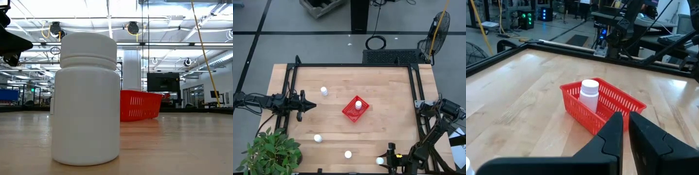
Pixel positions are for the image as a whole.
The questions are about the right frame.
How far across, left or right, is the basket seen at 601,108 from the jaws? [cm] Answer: Left by 2.6 centimeters
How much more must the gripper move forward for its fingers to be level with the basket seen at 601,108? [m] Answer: 0.282 meters
